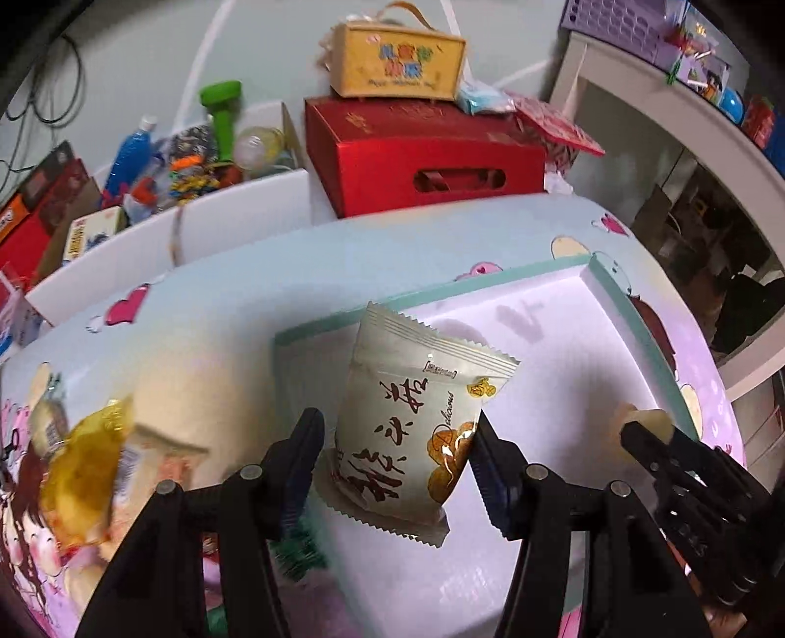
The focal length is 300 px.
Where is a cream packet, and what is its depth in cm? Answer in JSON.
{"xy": [418, 388], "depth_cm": 10.5}
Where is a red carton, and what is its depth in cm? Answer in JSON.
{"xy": [380, 156], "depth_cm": 29.9}
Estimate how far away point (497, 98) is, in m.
0.365
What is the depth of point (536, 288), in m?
0.243
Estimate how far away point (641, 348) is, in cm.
20.7
